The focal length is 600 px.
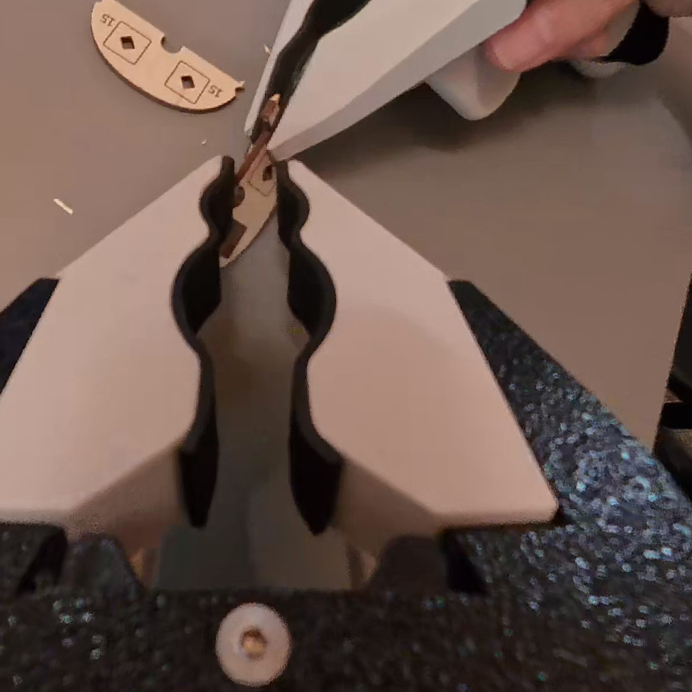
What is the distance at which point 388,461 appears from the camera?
0.244ft

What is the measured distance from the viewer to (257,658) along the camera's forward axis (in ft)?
0.194

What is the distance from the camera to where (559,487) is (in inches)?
2.95

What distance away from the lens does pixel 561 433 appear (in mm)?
80

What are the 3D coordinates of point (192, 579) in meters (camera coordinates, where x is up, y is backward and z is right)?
(-0.049, -0.141, -0.035)

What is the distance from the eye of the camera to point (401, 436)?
77mm

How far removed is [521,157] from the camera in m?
0.209

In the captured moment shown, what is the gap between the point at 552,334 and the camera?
0.203 metres

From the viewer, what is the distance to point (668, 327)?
228 mm

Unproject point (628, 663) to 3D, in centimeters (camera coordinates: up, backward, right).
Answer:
(-2.6, -6.3, 2.3)

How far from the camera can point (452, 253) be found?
0.188 meters
